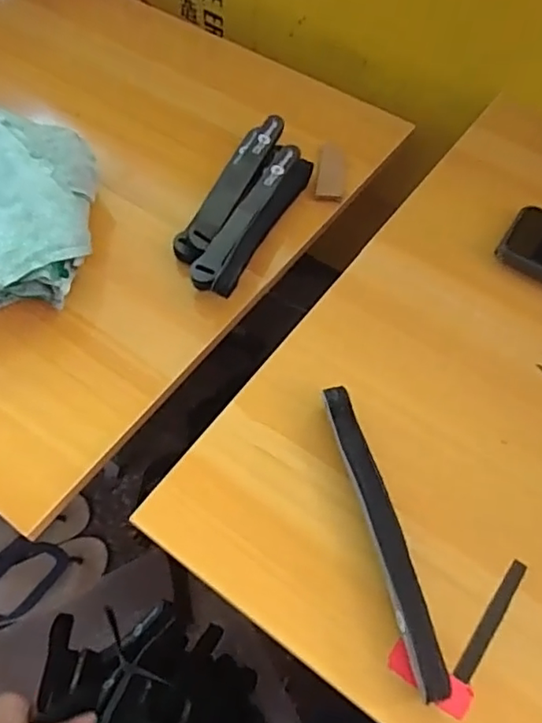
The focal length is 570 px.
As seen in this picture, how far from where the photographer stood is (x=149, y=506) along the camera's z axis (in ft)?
1.275

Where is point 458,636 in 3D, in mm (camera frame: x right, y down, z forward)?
(114, 168, 349)

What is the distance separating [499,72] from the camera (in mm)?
806

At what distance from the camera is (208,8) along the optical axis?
825mm

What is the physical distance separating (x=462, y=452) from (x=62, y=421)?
0.316 metres

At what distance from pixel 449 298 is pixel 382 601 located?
0.251 metres

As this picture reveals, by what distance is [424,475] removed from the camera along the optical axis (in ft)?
1.335

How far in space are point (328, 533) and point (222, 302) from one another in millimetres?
244

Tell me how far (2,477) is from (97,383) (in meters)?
0.104

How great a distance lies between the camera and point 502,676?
0.340 m

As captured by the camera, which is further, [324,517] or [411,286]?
[411,286]

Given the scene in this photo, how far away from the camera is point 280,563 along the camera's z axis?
1.276 ft

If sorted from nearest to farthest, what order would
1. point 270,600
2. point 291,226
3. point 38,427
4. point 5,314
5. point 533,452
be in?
point 270,600, point 533,452, point 38,427, point 5,314, point 291,226

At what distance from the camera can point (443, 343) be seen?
0.461 m

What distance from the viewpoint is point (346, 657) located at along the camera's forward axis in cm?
35.3

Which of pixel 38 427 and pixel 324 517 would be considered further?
pixel 38 427

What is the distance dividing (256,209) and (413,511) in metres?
0.318

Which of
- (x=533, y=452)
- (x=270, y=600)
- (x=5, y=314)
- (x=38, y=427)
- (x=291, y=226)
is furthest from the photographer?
(x=291, y=226)

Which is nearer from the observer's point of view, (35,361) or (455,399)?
(455,399)

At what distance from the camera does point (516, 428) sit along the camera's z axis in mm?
425

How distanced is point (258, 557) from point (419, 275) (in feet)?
0.888

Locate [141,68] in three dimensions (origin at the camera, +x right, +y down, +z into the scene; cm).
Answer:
(-17.7, -40.1, 78.0)

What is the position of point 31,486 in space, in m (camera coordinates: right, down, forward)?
(-0.184, 0.096, 0.440)
